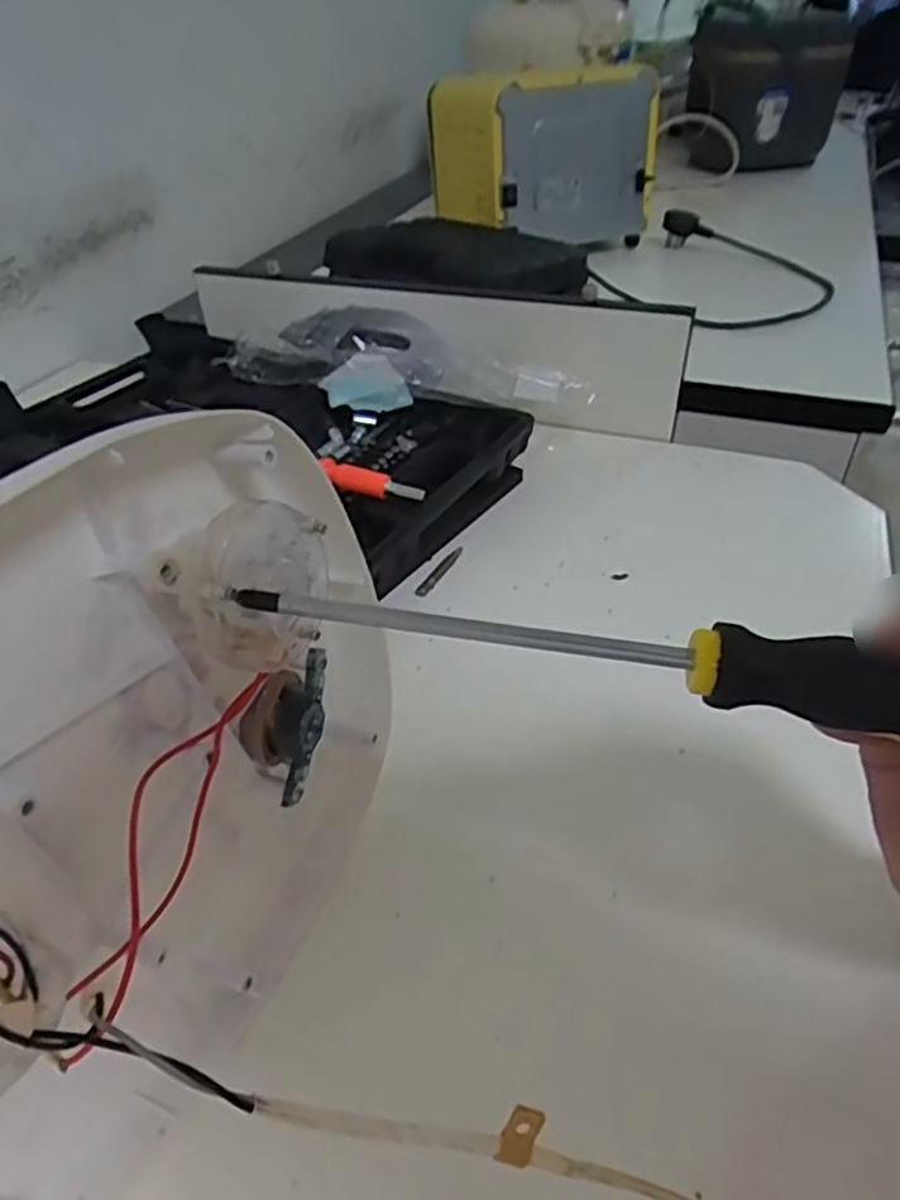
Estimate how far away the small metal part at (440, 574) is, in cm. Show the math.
Edges: (461, 547), (417, 597)
Physical size: about 4.0 cm
Size in the image = sqrt((461 - 417)^2 + (597 - 547)^2) = 67 px
Focal length: about 740 px
Distance from the camera = focal length * physical size / size in the image = 740 * 4.0 / 67 = 44.2 cm
